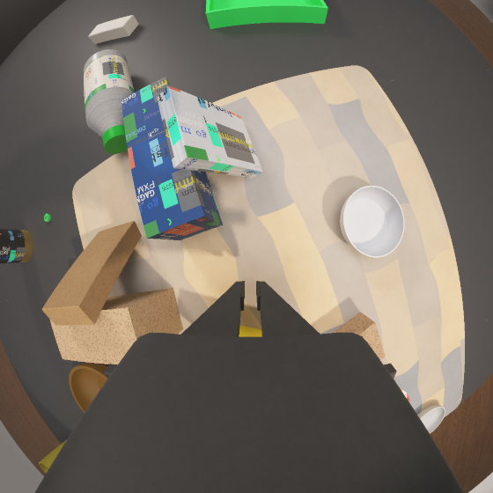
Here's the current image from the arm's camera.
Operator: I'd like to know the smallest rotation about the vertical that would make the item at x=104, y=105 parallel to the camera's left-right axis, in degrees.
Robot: 67°
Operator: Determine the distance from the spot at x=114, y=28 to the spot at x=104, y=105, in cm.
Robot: 22.2 centimetres
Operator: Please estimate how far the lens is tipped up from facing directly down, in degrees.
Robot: 5°
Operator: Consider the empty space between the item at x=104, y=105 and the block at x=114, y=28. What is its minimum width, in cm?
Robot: 10.2 centimetres
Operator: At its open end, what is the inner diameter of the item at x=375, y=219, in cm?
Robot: 5.8 centimetres
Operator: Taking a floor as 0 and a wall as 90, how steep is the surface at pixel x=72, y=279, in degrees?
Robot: 55°
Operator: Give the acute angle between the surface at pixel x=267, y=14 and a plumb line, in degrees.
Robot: 0°
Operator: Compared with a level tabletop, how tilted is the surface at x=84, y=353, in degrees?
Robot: 0°
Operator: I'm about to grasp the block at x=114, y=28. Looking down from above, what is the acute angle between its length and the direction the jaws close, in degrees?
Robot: 16°
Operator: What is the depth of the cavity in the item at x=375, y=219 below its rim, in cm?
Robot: 2.1 centimetres
